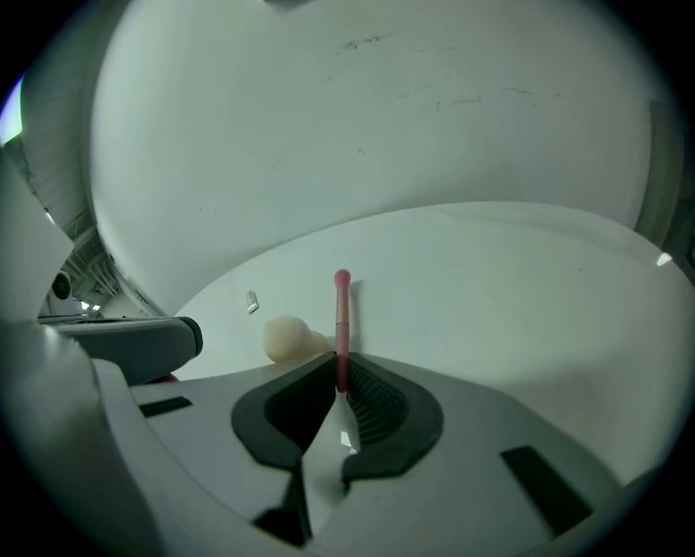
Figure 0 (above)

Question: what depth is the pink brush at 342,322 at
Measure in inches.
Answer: 5.0 in

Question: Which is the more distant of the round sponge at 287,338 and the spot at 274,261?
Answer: The spot at 274,261

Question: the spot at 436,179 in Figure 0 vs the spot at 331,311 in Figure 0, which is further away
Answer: The spot at 436,179 in Figure 0

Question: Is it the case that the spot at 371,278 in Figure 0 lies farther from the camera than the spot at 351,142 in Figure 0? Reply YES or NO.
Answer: NO

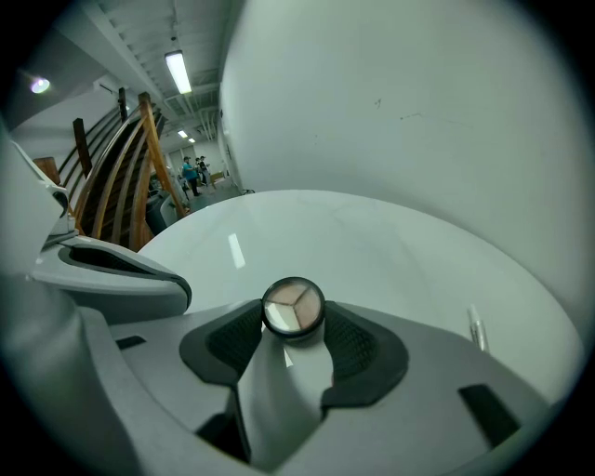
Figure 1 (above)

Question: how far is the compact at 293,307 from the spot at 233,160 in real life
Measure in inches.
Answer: 122.1 in

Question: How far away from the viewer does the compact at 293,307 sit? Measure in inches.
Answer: 3.8 in

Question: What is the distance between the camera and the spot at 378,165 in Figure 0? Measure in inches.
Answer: 10.7 in

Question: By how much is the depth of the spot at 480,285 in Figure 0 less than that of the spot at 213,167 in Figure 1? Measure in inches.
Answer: 155.9 in

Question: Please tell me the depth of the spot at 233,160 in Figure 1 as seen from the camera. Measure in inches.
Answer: 98.0 in

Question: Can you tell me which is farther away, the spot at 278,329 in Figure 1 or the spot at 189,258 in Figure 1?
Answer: The spot at 189,258 in Figure 1

